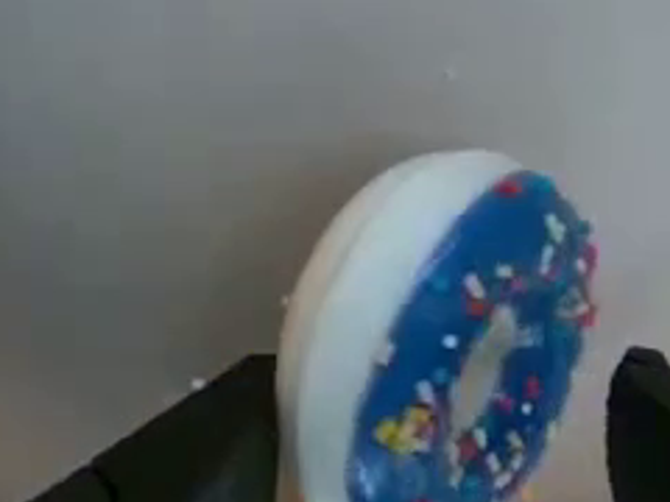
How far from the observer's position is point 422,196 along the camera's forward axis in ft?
0.32

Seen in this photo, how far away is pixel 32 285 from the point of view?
0.310ft

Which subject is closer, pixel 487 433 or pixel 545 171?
pixel 487 433

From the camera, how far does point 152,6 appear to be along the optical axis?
3.67 inches

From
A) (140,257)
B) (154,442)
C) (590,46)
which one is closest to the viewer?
(154,442)

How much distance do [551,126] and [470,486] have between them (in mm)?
52

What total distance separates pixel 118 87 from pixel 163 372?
0.109ft

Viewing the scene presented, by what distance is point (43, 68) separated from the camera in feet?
0.29

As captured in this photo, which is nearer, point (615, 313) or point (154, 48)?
point (154, 48)

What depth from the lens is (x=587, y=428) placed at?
14.4 cm

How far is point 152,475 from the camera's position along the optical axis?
7.3 centimetres

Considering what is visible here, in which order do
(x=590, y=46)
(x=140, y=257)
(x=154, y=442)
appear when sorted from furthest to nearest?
(x=590, y=46) > (x=140, y=257) > (x=154, y=442)

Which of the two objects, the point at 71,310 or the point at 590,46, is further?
the point at 590,46

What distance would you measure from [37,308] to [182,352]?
1.8 cm

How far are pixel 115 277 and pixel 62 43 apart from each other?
2.6cm

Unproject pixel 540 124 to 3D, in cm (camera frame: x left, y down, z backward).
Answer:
(-2.9, -1.8, -12.6)

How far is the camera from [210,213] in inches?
4.04

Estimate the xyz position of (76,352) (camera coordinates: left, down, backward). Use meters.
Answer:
(0.028, 0.011, -0.099)

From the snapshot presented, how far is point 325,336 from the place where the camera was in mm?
93

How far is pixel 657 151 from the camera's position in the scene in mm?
139

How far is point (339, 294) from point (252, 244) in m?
0.02

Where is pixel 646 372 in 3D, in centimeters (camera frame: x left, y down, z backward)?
(-3.3, 1.3, -9.6)
